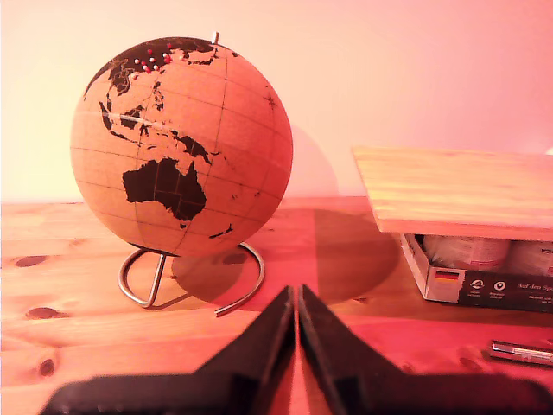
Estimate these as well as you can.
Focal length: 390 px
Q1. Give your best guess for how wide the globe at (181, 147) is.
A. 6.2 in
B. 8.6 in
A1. B. 8.6 in

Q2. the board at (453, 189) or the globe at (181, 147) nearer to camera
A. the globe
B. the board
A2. A. the globe

